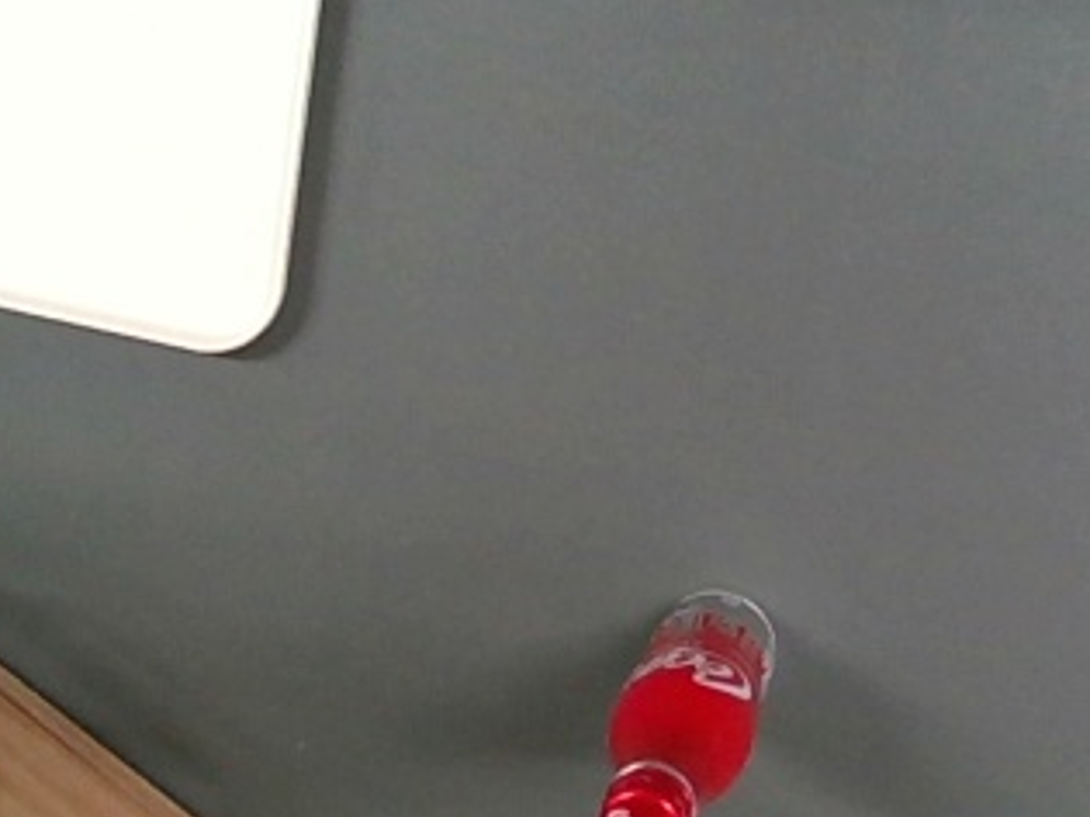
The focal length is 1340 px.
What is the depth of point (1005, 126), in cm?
53.8
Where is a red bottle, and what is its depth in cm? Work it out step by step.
Position in the image: (686, 711)
Opposite edges: (619, 697), (746, 761)
Size in pixels = √((746 - 619)² + (761 - 697)²) = 142 px
True size ≈ 5.1 cm
Depth = focal length × true size / size in pixels = 1340 × 5.1 / 142 = 48.1 cm
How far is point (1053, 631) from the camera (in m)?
0.582
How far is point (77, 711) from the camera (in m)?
0.630
